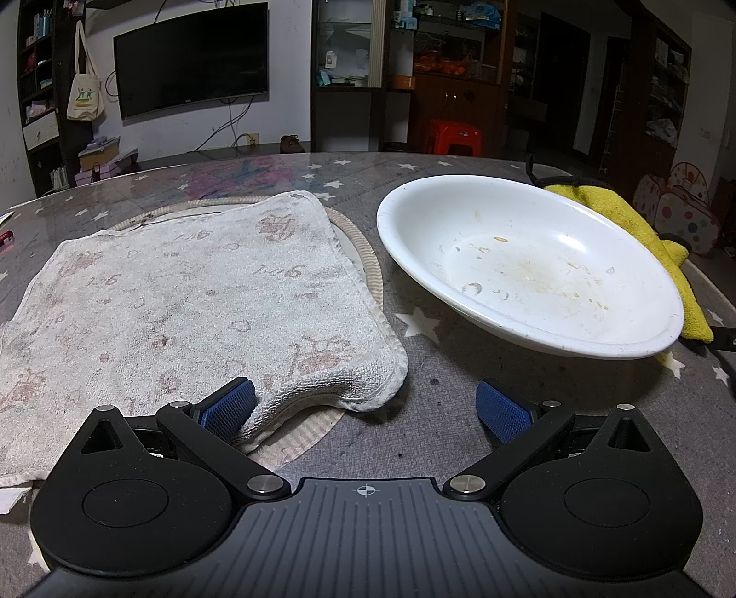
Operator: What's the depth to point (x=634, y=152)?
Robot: roughly 252.0 centimeters
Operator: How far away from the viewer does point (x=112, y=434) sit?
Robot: roughly 7.3 centimeters
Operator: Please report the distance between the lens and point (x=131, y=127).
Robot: roughly 175.2 centimeters
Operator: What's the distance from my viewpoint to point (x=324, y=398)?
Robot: roughly 14.4 centimeters
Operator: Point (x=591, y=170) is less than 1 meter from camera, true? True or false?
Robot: false
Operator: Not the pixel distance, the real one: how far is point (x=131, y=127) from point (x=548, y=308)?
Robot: roughly 263.4 centimeters
